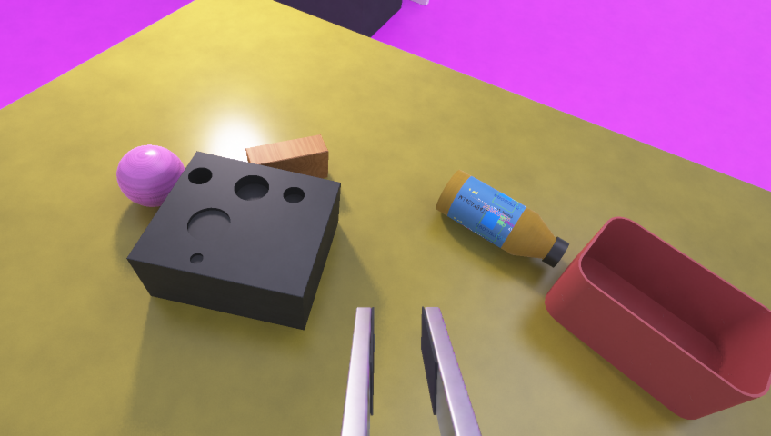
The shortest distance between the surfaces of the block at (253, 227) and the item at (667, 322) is 22.5 cm.
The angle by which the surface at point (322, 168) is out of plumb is 0°.
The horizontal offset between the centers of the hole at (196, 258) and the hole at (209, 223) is 3.5 cm.
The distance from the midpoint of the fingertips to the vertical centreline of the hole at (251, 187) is 23.2 cm.
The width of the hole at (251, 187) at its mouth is 3.1 cm.
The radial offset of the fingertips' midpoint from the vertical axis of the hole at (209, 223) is 21.0 cm.
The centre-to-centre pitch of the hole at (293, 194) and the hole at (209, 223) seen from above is 7.7 cm.
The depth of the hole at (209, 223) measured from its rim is 0.4 cm.
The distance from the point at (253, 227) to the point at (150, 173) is 12.3 cm.
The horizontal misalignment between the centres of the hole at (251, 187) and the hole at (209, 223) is 5.2 cm.
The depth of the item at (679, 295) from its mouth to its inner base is 7.0 cm.
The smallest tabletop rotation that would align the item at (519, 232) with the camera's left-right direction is 35°.
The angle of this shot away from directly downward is 38°.
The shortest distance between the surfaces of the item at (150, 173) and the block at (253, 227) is 1.5 cm.
